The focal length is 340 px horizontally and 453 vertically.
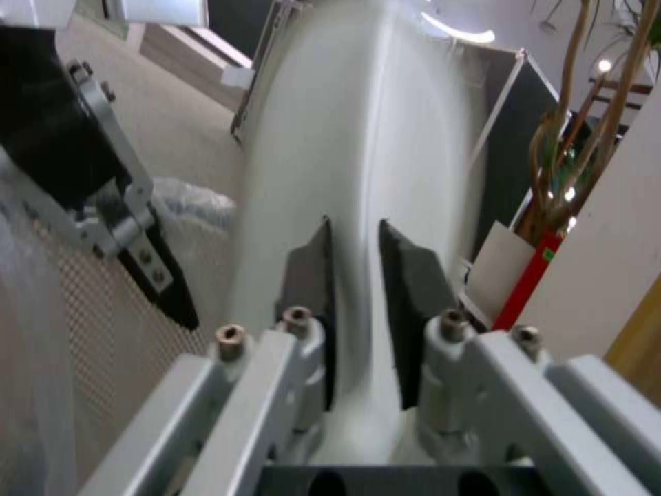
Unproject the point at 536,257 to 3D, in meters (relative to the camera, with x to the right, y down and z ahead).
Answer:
(1.060, 0.040, 1.678)

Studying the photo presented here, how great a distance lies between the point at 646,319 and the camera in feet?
2.33

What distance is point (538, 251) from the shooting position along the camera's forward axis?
167.3 centimetres

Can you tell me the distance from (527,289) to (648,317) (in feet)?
3.30

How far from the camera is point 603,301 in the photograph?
1303 millimetres

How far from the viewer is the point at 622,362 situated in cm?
73.5

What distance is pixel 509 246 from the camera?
1880mm

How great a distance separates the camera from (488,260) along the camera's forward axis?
1976 mm

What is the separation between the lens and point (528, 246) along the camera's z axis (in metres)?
1.80

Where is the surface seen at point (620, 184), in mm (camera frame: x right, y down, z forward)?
(1214, -194, 1355)

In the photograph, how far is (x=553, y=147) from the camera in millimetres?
1566

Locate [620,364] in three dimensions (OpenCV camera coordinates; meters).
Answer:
(0.659, 0.200, 0.735)

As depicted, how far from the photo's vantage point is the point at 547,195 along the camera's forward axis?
5.737 feet
